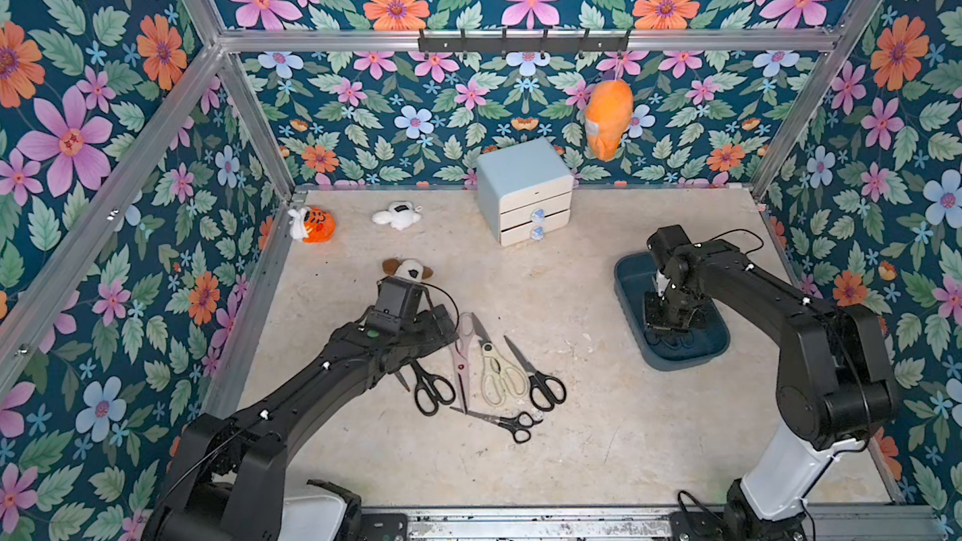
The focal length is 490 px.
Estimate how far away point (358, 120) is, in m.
1.122
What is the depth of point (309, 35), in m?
0.957
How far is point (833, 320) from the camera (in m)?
0.521
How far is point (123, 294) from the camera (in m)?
0.753
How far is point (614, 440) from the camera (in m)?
0.850
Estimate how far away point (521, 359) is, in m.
0.942
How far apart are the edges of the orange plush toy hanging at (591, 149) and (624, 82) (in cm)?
14.7
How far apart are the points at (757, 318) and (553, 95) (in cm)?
65.9
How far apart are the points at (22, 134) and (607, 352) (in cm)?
93.3
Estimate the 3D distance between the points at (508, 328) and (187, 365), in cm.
59.7
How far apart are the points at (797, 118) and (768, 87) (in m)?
0.100
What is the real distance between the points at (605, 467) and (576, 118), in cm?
71.3
